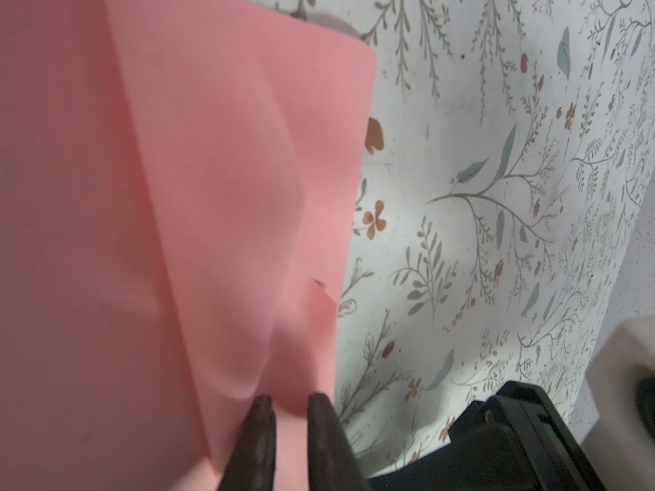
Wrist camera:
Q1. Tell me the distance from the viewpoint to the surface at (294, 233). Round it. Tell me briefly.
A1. 9 cm or so.

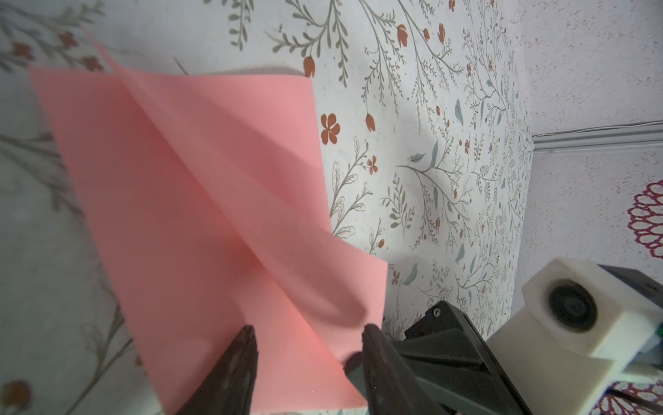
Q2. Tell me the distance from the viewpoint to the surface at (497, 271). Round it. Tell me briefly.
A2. 45 cm or so.

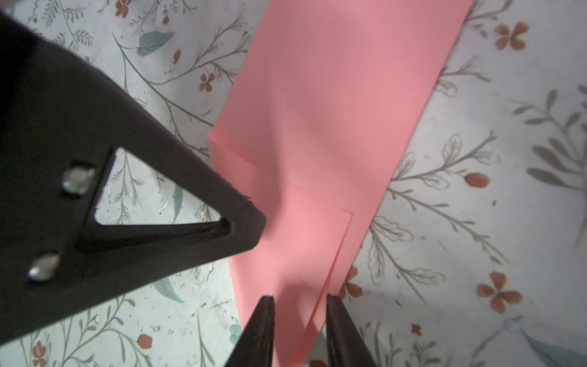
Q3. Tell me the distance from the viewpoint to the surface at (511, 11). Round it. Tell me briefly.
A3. 9 cm or so.

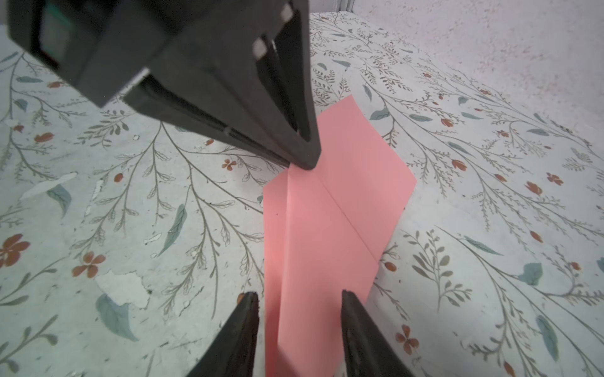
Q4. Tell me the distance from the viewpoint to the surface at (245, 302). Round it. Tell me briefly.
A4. 8 cm or so.

